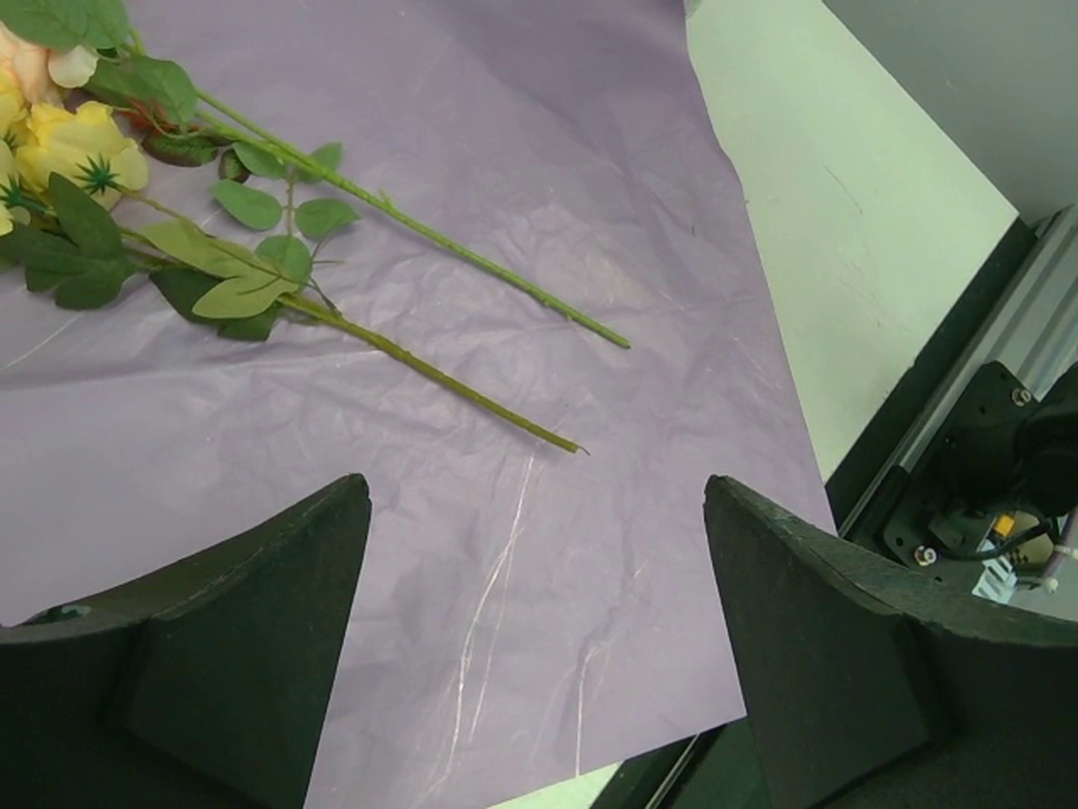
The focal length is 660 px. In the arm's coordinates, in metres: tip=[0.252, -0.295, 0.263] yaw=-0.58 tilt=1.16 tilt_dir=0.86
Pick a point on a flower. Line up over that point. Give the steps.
Flower: pixel (80, 144)
Where the gripper would land: (420, 550)
Gap right in the picture ≈ -0.187 m
Gap up in the picture ≈ 0.200 m
Picture right, in the arm's axes = (cos(yaw), sin(yaw)) = (cos(-0.58), sin(-0.58)) = (0.836, -0.548)
Picture up, in the arm's axes = (-sin(yaw), cos(yaw)) = (0.548, 0.836)
Move = gap right · picture right + gap up · picture up = -0.187 · (0.836, -0.548) + 0.200 · (0.548, 0.836) = (-0.047, 0.270) m
New position = tip + move = (0.252, -0.295) + (-0.047, 0.270) = (0.205, -0.025) m
Length of the move = √((-0.047)² + 0.270²) = 0.274 m
Lined up already (within 0.02 m)? 0.274 ≥ 0.02, so no
